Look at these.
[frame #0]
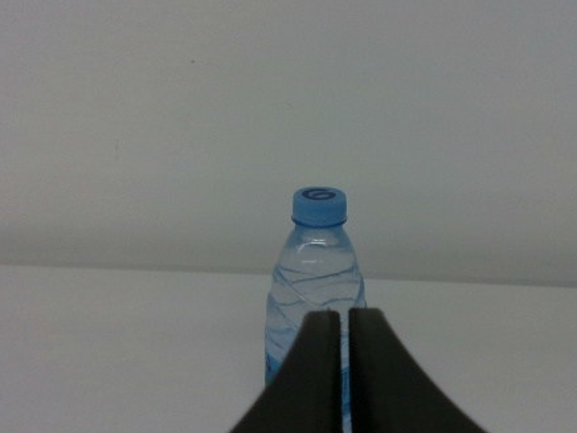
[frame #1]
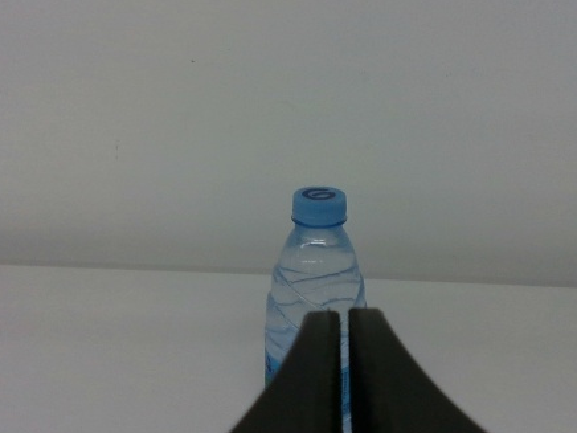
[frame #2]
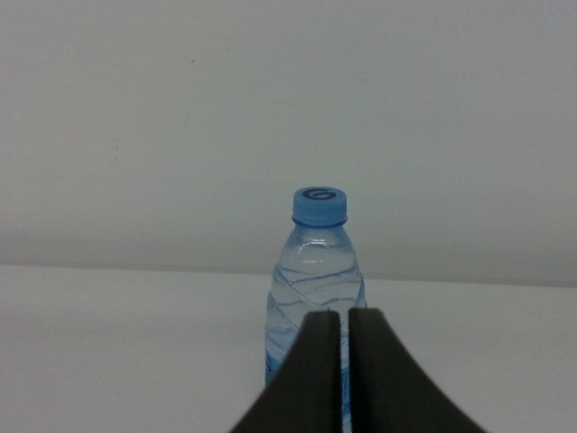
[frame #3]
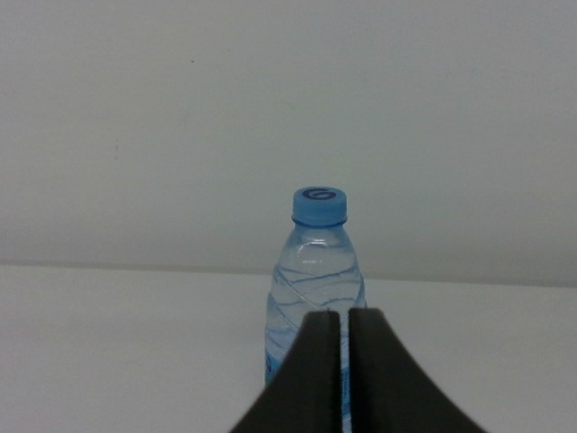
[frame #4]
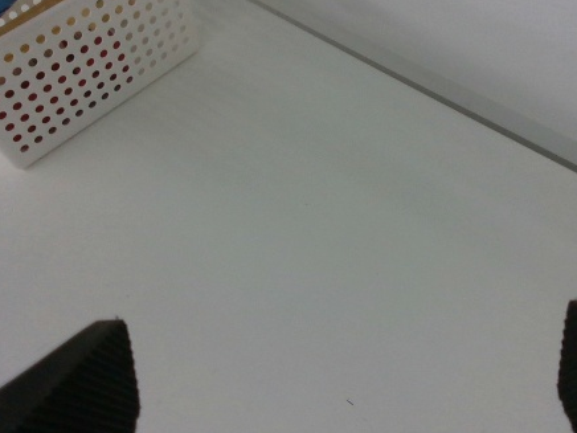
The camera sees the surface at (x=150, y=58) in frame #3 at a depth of 58.7 centimetres.
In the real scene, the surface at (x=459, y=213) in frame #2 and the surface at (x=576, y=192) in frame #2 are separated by 11.8 centimetres, point to point.
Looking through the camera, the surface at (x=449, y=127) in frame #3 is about 58.8 centimetres away.
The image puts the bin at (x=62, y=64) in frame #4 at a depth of 57.0 centimetres.
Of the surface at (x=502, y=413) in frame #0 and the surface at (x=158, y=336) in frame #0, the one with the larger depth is the surface at (x=158, y=336) in frame #0.
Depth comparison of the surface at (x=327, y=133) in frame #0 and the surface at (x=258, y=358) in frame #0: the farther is the surface at (x=327, y=133) in frame #0.
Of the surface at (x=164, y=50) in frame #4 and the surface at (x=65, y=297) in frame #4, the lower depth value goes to the surface at (x=65, y=297) in frame #4.
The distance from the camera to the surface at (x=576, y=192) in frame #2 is 60.1 centimetres.
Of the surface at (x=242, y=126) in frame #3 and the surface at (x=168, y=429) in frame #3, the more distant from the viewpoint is the surface at (x=242, y=126) in frame #3.
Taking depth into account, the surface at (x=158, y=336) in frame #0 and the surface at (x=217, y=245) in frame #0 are 17.1 centimetres apart.
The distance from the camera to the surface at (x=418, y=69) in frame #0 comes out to 56.8 centimetres.
